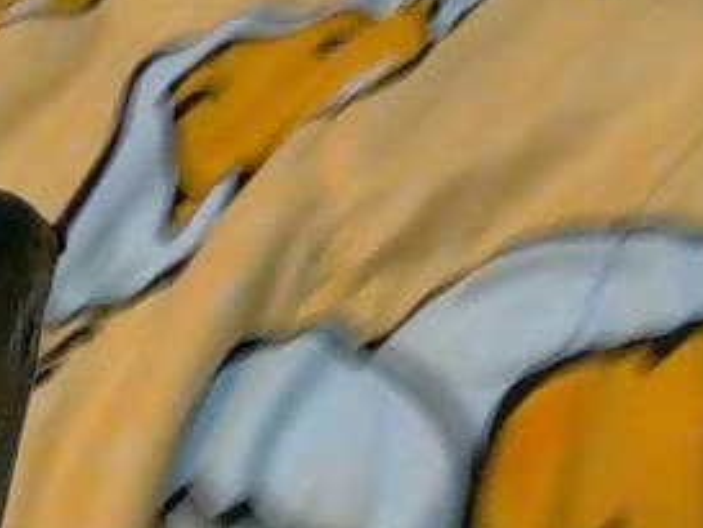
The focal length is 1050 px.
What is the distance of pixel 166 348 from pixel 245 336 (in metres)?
0.02

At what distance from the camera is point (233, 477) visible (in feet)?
0.94

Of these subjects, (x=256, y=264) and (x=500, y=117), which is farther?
(x=500, y=117)

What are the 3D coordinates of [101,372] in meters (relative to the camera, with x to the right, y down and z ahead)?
(-0.073, 0.031, 0.307)

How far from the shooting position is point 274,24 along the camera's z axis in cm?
47.7

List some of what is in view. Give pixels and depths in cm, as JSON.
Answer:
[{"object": "cloth", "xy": [366, 119], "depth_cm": 40.0}]

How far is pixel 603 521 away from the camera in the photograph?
305 millimetres

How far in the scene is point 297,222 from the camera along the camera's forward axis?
0.35 meters

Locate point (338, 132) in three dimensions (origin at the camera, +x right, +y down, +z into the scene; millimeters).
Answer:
(-5, -50, 390)

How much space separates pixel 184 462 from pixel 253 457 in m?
0.02

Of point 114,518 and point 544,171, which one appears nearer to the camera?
point 114,518

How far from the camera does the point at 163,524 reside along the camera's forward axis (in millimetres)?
276

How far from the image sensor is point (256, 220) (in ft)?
1.15

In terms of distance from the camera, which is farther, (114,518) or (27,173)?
(27,173)

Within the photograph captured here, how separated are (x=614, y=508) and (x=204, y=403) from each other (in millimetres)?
119

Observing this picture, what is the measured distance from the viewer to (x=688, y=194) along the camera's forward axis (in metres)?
0.38

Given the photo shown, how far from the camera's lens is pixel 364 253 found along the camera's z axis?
0.35m

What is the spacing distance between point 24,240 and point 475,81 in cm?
35.2
